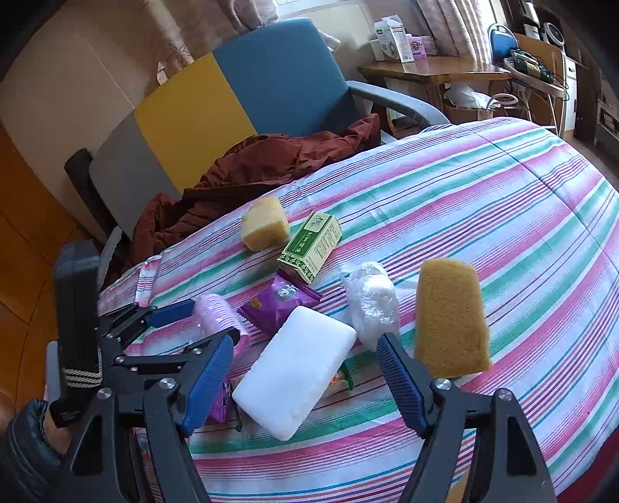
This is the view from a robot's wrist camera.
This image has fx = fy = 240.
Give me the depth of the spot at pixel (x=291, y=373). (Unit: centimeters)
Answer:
15.9
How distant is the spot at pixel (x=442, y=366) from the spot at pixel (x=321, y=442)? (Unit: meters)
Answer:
0.110
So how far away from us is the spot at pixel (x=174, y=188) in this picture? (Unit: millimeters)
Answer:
803
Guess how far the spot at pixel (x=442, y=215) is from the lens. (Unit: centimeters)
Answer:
22.8
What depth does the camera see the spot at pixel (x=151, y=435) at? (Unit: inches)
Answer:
1.8
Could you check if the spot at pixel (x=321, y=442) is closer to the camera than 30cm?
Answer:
yep
